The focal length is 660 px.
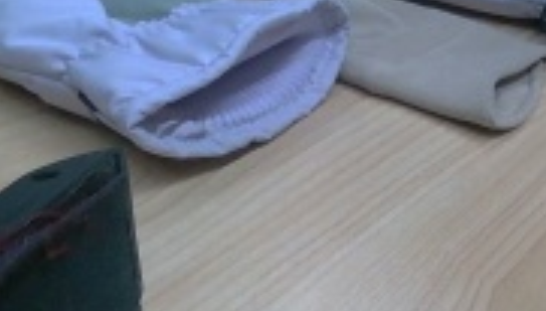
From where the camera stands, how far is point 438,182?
0.739 feet

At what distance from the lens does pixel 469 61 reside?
0.303m

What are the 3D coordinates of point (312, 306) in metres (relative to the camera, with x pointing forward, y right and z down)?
(0.180, 0.011, 0.041)

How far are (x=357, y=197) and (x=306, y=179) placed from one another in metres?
0.021

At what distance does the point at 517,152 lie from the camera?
0.239 meters

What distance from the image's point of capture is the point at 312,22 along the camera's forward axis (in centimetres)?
26.1

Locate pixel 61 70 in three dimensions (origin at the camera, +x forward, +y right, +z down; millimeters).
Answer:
(249, -73, -30)

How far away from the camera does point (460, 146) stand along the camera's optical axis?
245 mm

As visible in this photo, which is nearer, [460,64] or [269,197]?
[269,197]

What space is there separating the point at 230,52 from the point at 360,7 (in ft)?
0.440

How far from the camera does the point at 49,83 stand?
255mm

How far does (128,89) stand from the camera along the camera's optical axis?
221mm

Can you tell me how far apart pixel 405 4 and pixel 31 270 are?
31.5 centimetres

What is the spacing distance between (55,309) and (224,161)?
0.168 meters

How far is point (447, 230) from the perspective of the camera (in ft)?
0.665

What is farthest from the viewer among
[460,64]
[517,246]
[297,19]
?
[460,64]

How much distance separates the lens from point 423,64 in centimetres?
30.1

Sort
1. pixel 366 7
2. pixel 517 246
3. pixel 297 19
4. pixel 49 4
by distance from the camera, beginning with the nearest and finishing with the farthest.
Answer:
pixel 517 246
pixel 297 19
pixel 49 4
pixel 366 7

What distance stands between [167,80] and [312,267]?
0.079 m

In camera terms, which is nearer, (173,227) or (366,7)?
(173,227)

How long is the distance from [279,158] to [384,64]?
8.4 cm

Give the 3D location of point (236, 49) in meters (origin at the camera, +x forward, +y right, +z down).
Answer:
(0.236, -0.012, -0.037)

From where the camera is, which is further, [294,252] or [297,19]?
[297,19]
